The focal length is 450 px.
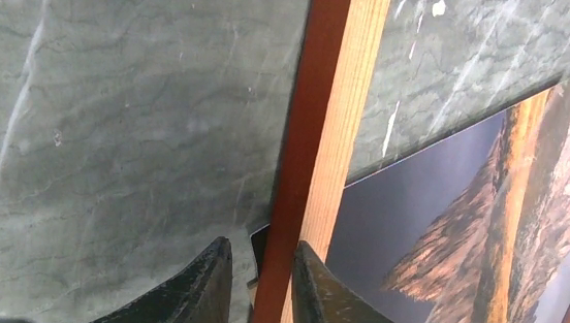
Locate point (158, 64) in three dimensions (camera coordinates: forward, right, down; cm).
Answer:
(12.5, -3.5, -2.7)

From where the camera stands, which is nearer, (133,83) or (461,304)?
(133,83)

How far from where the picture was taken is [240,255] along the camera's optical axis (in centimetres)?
16.8

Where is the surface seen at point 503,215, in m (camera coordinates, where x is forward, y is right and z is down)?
(0.258, 0.127, 0.031)

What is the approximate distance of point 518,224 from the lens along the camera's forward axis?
27.2 cm

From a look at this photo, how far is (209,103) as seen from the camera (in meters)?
0.138

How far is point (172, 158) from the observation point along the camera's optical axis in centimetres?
13.8

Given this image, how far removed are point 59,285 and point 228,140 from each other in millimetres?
69

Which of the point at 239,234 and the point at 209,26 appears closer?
the point at 209,26

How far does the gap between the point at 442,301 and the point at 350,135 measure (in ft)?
0.509

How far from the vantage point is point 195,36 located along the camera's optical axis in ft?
0.421

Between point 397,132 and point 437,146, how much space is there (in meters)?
0.026

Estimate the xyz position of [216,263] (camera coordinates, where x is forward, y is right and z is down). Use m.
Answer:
(0.114, -0.018, 0.027)

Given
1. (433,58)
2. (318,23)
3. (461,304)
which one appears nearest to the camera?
(318,23)

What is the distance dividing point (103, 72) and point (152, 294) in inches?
2.39

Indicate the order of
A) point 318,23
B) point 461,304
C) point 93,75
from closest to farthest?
point 93,75 → point 318,23 → point 461,304

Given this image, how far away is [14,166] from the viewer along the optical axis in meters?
0.115

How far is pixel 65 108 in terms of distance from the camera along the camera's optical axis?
0.116m

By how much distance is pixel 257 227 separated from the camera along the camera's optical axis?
0.550 ft

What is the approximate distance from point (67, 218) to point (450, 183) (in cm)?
17.0

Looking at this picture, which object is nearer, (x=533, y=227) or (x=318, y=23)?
(x=318, y=23)

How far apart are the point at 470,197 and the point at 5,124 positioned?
0.680ft

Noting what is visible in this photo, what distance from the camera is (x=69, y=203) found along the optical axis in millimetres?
126
